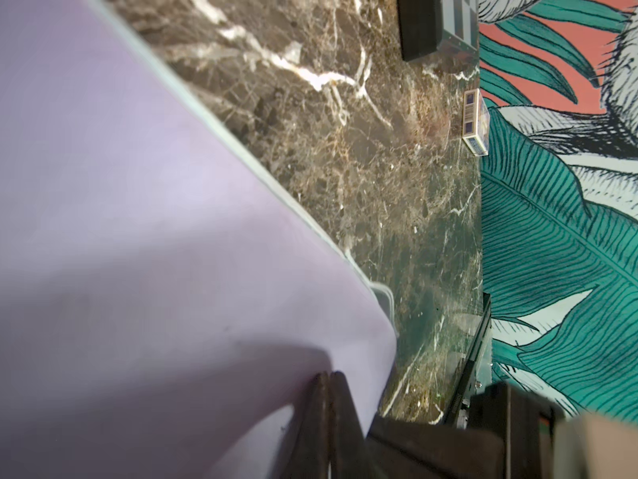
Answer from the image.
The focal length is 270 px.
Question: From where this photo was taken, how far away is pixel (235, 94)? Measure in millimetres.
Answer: About 102 mm.

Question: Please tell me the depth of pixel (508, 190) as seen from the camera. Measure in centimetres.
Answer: About 52.1 cm.

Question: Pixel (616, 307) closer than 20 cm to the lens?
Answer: No.

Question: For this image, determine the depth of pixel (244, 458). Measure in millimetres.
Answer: About 82 mm.

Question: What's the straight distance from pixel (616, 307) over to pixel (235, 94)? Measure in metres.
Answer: About 0.678 m.

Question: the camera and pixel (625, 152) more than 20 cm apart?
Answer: Yes.

